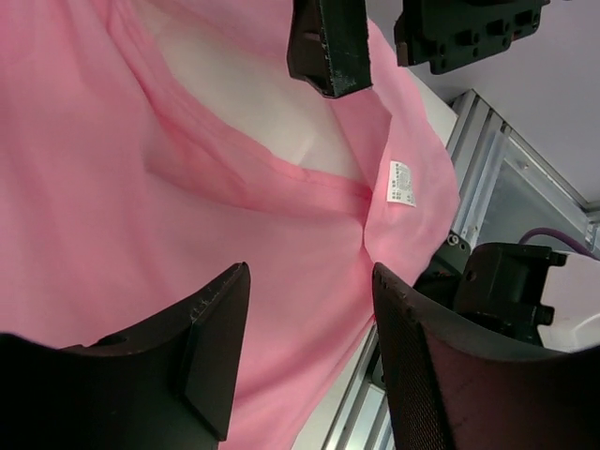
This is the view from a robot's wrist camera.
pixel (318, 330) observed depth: 10 inches
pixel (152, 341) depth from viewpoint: 3 inches
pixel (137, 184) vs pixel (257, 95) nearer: Pixel (137, 184)
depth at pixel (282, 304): 10 inches
